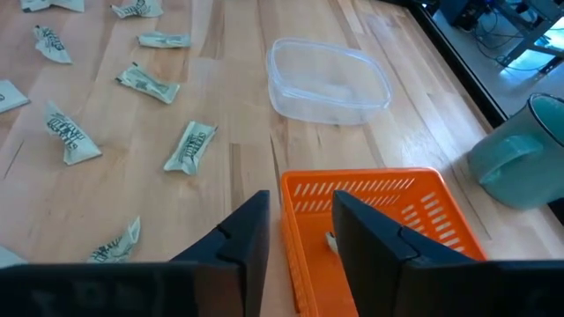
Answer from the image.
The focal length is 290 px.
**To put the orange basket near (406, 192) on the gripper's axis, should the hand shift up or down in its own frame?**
Shift down.

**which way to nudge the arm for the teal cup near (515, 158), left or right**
It's right for the teal cup near (515, 158).

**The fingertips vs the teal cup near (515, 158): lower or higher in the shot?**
In the shot, the fingertips appear lower than the teal cup near (515, 158).

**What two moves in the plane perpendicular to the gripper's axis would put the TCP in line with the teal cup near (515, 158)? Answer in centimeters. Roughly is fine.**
You'd move 24 centimeters right and 5 centimeters down.

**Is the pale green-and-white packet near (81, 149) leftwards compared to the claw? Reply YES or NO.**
YES

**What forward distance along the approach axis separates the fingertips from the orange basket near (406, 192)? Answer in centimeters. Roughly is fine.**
The orange basket near (406, 192) is 15 centimeters ahead.

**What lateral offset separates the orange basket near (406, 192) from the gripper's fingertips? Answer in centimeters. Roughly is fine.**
Maybe 11 centimeters right.

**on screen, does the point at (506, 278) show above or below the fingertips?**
In the picture, the point at (506, 278) is below the fingertips.

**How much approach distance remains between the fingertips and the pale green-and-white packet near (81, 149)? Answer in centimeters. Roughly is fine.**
Something like 12 centimeters.

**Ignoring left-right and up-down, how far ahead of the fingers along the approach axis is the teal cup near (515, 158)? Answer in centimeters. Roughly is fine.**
That'd be 18 centimeters.

